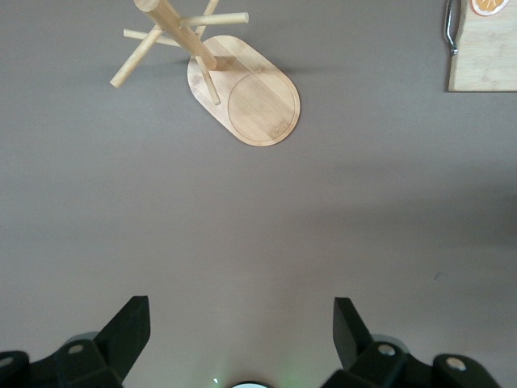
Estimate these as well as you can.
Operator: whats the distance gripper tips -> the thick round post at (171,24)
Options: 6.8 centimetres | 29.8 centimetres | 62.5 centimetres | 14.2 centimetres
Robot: 29.8 centimetres
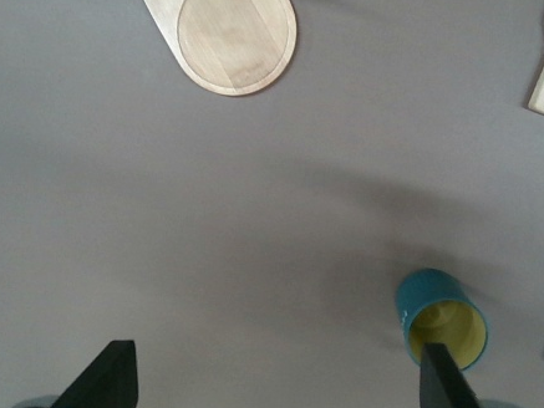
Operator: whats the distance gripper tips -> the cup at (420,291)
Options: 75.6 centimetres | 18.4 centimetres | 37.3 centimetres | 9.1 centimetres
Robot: 37.3 centimetres
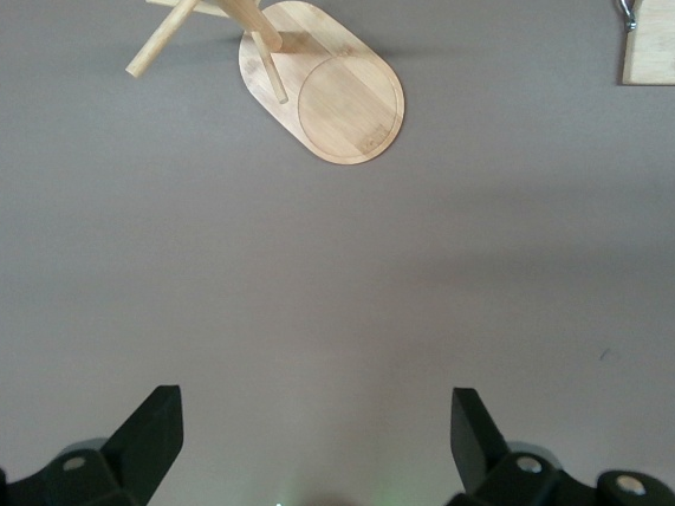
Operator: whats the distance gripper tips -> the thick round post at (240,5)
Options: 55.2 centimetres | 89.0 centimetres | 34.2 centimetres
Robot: 34.2 centimetres
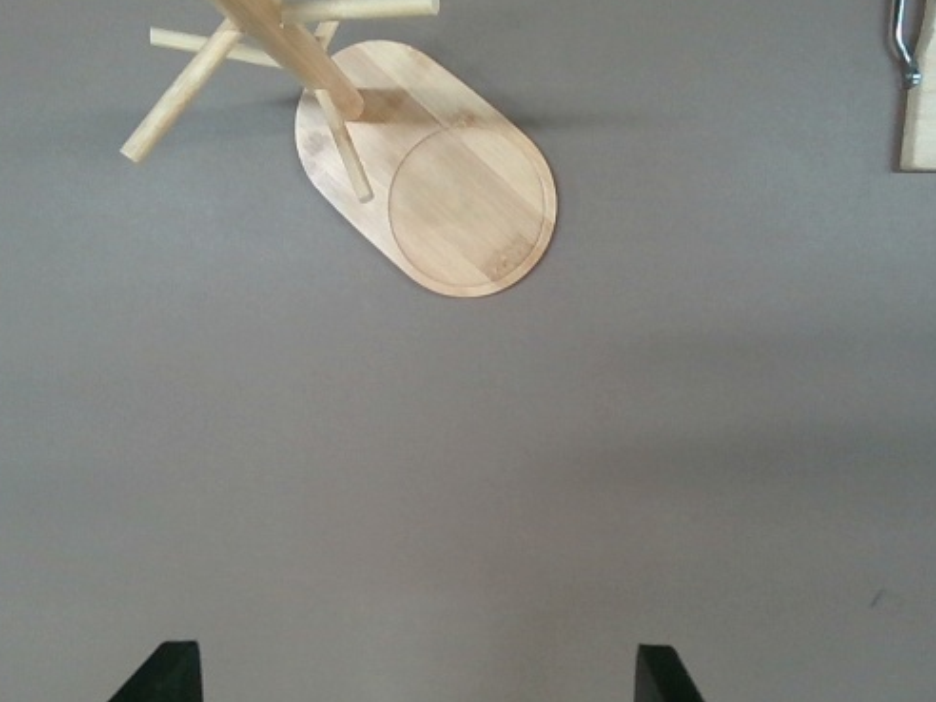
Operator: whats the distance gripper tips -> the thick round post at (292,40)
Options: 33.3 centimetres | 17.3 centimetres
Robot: 33.3 centimetres
